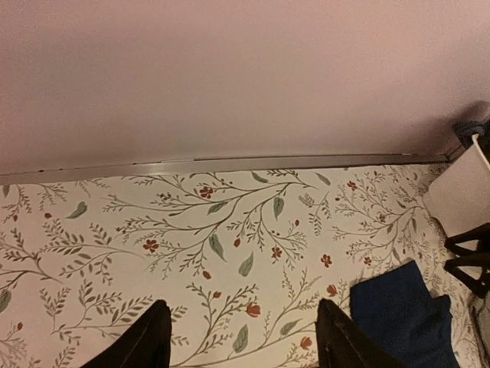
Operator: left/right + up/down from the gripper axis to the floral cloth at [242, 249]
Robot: To line the gripper up with the floral cloth at [242, 249] in its own frame, it should move 0.001 meters to the left and 0.106 meters down.
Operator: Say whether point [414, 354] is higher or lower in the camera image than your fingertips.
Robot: In the camera image, point [414, 354] appears lower than the fingertips.
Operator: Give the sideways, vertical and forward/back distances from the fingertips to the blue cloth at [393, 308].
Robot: 0.213 meters to the right, 0.203 meters down and 0.129 meters forward from the fingertips.
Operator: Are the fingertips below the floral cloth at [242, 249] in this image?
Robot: Yes.
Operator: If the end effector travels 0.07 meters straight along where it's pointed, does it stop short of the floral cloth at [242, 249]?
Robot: Yes
